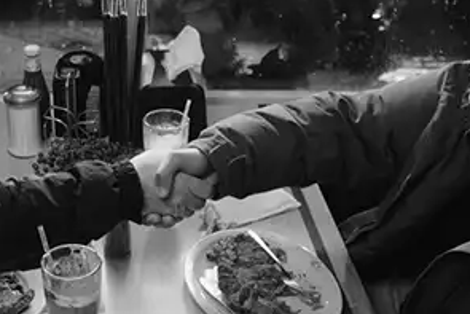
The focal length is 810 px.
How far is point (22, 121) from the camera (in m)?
1.947
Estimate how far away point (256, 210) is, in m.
1.772
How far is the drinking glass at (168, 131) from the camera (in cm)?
187.0
